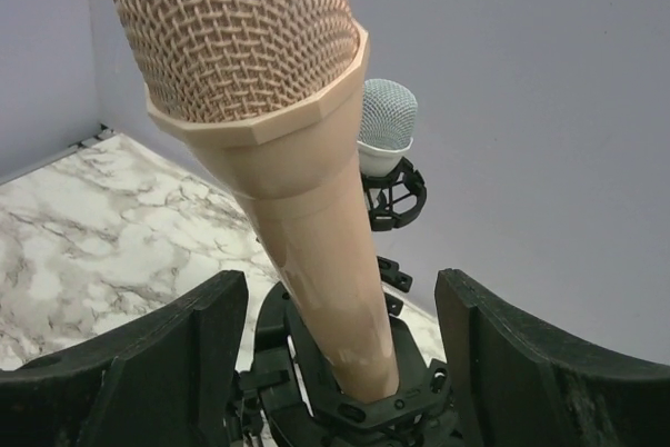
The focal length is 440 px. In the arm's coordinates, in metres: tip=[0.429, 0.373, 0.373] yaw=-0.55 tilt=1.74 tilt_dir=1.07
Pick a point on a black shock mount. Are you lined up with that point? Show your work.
Black shock mount: at (367, 410)
Going straight down, the gripper lands at: (340, 281)
Offset right in the picture: about 0.026 m
Offset up in the picture: about -0.019 m
Picture right, in the arm's axes = (cos(yaw), sin(yaw)) = (cos(-0.55), sin(-0.55)) = (0.853, -0.523)
Picture up, in the arm's axes = (-sin(yaw), cos(yaw)) = (0.523, 0.853)
Move = offset right * picture right + offset up * picture up = 0.026 * (0.853, -0.523) + (-0.019) * (0.523, 0.853) = (0.012, -0.030) m
Target = tip + move = (0.429, 0.373) + (0.012, -0.030) = (0.441, 0.343) m
Distance to move = sqrt(0.012^2 + (-0.030)^2) = 0.032 m
Lined up (within 0.02 m)? 0.032 >= 0.02, so no
